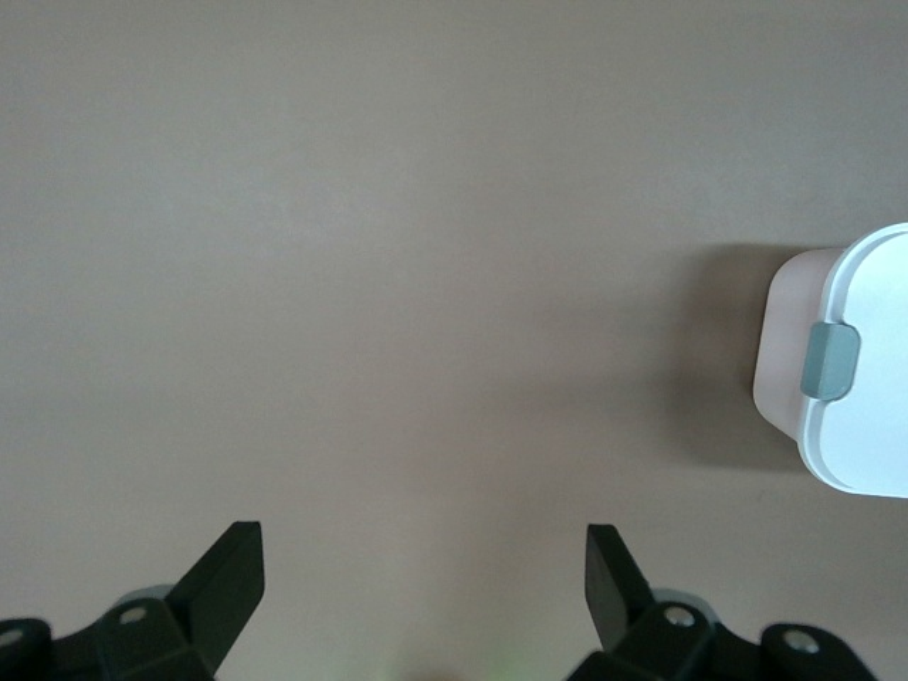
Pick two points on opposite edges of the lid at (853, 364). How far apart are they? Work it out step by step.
True span ≈ 21.5 cm
Opposite edges: (853, 246), (853, 491)
Span in pixels = 491 - 246 = 245 px
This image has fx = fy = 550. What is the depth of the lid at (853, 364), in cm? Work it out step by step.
Depth = focal length × true span / span in pixels = 550 × 21.5 / 245 = 48.3 cm
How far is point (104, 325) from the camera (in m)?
0.610
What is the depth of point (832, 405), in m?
0.467
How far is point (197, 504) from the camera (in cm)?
64.7
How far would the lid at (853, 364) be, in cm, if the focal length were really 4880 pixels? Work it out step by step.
Depth = focal length × true span / span in pixels = 4880 × 21.5 / 245 = 428.2 cm
